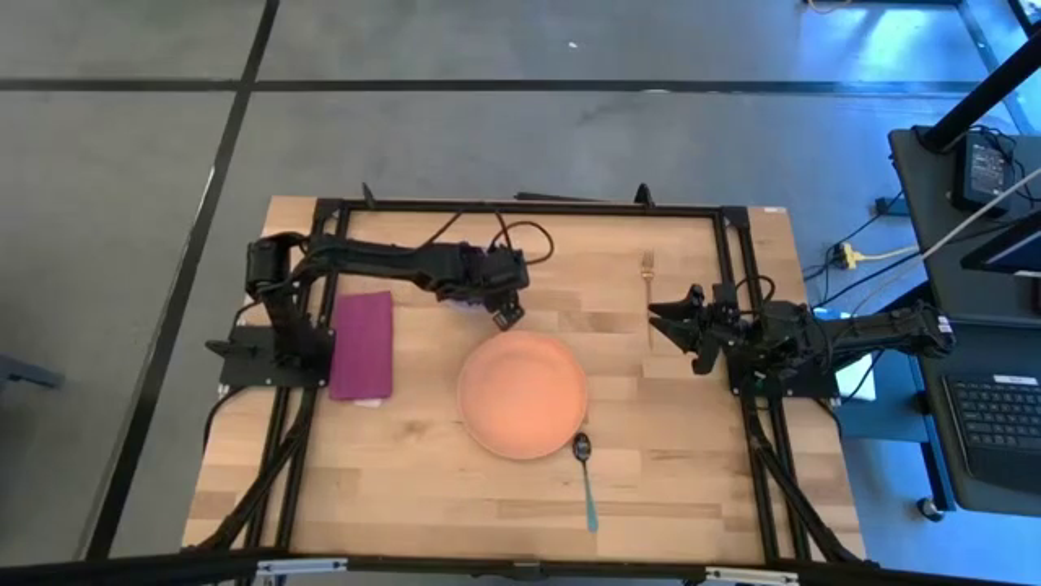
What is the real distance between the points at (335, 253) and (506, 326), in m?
0.346
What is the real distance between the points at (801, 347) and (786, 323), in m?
0.100
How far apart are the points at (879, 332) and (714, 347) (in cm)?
29.5
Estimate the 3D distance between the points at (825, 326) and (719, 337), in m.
0.181
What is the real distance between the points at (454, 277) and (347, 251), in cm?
15.7
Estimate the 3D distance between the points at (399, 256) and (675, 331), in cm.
45.9
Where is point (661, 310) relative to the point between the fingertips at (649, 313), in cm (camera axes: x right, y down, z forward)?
2.4, -0.5, 1.6
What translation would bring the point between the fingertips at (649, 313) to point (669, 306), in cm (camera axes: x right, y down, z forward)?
3.6, -1.1, 1.1
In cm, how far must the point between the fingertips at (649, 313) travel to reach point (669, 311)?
4.2
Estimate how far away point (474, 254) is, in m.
0.829
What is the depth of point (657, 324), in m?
0.860
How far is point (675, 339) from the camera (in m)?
0.858
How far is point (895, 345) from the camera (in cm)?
89.8
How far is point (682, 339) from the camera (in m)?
0.858
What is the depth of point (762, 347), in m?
0.851
